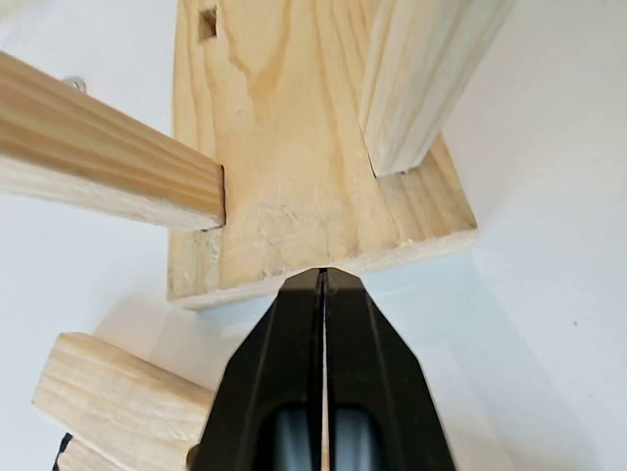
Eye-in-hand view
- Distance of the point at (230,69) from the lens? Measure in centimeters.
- about 18.3 cm
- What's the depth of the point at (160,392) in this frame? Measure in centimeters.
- about 13.4 cm
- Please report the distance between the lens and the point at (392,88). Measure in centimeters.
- about 9.5 cm
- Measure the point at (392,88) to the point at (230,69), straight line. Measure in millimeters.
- about 133 mm
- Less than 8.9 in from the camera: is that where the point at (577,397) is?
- yep
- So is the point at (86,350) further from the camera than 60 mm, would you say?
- yep
